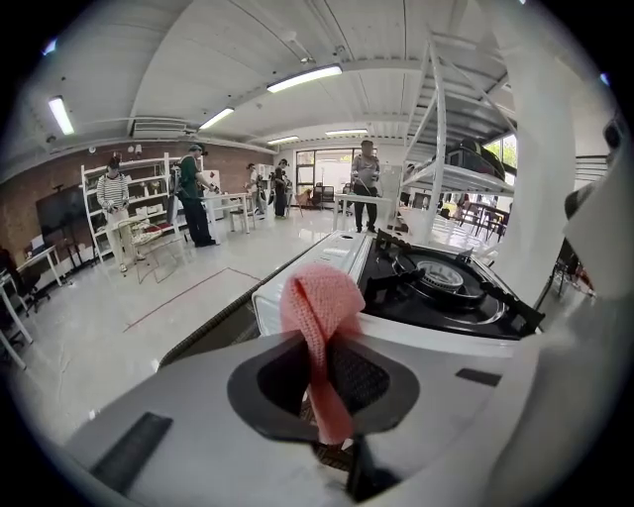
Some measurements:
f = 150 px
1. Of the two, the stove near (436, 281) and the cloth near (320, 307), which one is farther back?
the stove
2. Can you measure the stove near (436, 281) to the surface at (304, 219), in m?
3.971 m
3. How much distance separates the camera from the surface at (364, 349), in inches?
2.8 in
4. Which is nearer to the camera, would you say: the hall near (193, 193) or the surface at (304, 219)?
the hall near (193, 193)
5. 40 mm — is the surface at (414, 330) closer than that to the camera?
no
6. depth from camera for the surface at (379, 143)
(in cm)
388.0 cm
